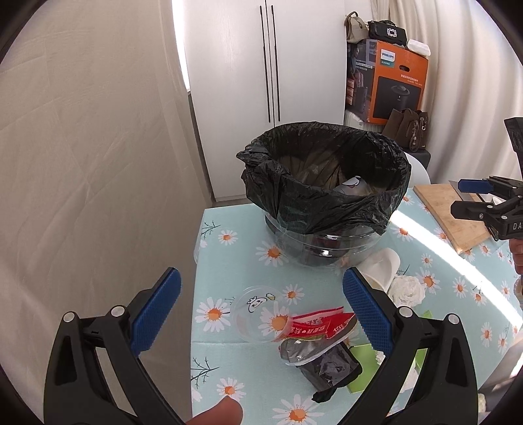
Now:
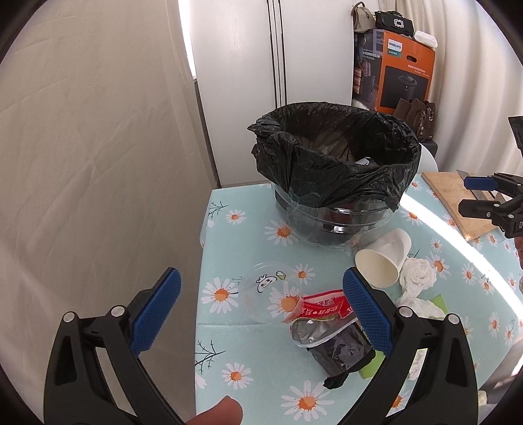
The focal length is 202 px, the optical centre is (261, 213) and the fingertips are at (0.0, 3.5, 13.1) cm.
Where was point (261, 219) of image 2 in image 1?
[252, 240]
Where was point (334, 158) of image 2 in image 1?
[320, 189]
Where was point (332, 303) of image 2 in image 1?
[321, 322]
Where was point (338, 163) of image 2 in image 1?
[323, 194]
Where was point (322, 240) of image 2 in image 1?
[311, 262]
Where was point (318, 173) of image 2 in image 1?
[304, 202]
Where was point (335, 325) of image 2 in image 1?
[322, 344]
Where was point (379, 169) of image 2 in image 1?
[365, 199]
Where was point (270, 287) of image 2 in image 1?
[261, 307]
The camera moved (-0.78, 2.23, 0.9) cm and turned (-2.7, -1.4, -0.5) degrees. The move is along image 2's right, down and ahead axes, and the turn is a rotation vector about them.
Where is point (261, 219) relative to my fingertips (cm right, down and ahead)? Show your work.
Same point in image 1: (252, 240)
Lens distortion: small
Corrected for the turn = (252, 240) rotated by (2.7, 1.4, 0.5) degrees = (257, 230)
Parallax in y = 230 − 219 = 11 px
Pixels from centre = 230 − 213 = 17 px
Depth = (focal length × move down − pixels from centre × move ahead) / parallax = (202 × 2.23 − 17 × 0.9) / 11 = (450.46 − 15.3) / 11 = 435.16 / 11 = 39.6 cm
Right of the camera = (x − centre x) × depth / focal length = (261 − 261) × 39.6 / 202 = 0.0 cm
Down from the camera = (y − centre y) × depth / focal length = (219 − 213) × 39.6 / 202 = 1.2 cm
Offset = (right, down, depth) − fingertips = (0.0, 1.2, 39.6) − (0.0, 3.5, 13.1) = (0.0, -2.3, 26.5) cm
If I closed now, would that point be between the fingertips? no
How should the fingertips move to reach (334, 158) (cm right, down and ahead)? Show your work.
Same point in image 1: (320, 189)
Lens distortion: too large to triangulate
Estimated depth ≈ 19.1 cm
Right of the camera ≈ 7.4 cm
Down from the camera ≈ -5.5 cm
Offset = (right, down, depth) − fingertips = (7.4, -5.5, 19.1) − (0.0, 3.5, 13.1) = (7.4, -9.0, 6.0) cm
If I closed now, would that point be between the fingertips? no
